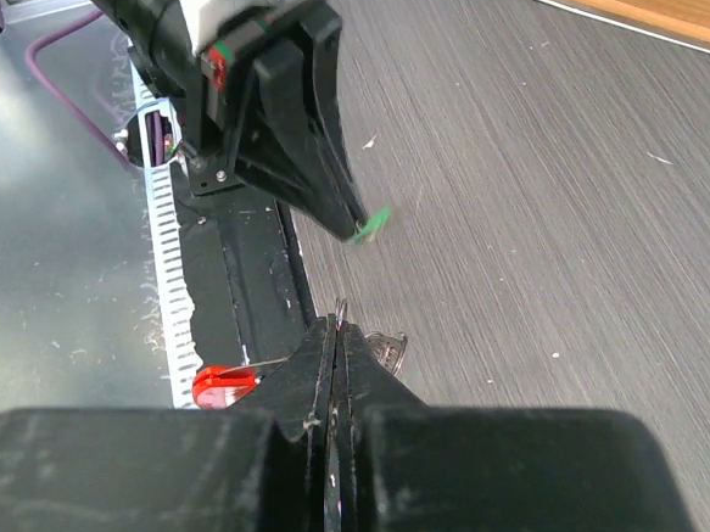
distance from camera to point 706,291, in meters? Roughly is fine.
0.42
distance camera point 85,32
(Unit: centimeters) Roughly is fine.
60
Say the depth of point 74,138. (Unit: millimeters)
531
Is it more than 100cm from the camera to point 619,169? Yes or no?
no
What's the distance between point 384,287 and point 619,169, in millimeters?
266
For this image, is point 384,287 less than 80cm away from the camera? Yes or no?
yes
